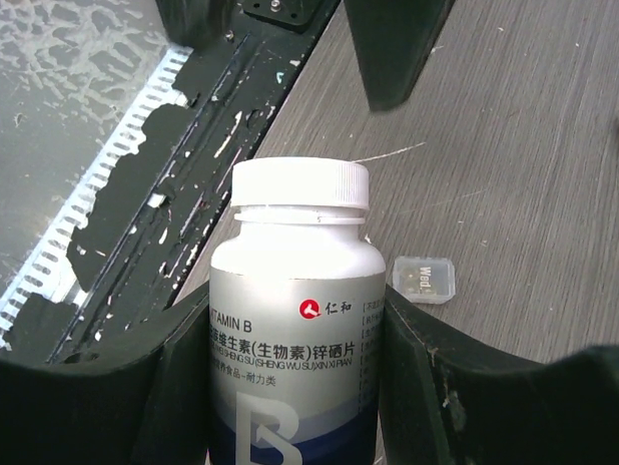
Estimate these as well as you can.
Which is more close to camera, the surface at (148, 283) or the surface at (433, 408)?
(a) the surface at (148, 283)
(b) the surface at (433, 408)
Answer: (b)
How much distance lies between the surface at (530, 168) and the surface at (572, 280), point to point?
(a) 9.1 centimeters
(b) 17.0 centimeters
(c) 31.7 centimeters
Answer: (a)
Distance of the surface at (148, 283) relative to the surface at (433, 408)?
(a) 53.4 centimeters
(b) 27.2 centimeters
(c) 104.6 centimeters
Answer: (b)
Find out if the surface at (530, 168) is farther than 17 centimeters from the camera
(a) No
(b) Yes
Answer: (b)
